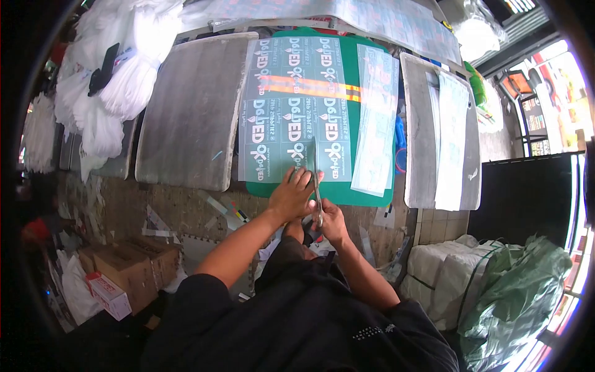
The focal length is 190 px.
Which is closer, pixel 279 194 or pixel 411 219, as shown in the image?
pixel 279 194

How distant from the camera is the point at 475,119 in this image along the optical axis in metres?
0.531

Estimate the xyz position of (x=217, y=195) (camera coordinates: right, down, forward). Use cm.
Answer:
(-67.5, 8.3, 128.5)

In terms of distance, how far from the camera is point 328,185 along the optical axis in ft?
1.635

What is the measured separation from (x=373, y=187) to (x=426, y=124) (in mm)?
294

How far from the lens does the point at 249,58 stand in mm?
488

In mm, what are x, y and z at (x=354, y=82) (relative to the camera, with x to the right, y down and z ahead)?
(136, -303, 502)

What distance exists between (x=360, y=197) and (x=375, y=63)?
441 mm

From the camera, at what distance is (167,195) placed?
123.9cm

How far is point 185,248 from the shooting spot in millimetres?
1204

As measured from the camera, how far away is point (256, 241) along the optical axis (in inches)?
15.13

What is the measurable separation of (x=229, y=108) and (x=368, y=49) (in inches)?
19.44

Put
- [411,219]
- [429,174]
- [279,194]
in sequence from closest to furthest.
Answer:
[279,194], [429,174], [411,219]

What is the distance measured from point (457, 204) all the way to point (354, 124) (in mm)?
466

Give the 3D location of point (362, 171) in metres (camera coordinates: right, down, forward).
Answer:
(0.144, -0.034, 0.498)

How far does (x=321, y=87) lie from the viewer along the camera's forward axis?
0.493 meters

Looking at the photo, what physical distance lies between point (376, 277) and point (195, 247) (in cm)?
134.5

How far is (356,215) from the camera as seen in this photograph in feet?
4.321

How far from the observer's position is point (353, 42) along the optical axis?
1.668ft

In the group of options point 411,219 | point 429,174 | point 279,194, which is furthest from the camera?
point 411,219

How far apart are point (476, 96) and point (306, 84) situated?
3.937 feet

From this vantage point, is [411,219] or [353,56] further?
[411,219]

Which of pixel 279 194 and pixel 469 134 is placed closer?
pixel 279 194
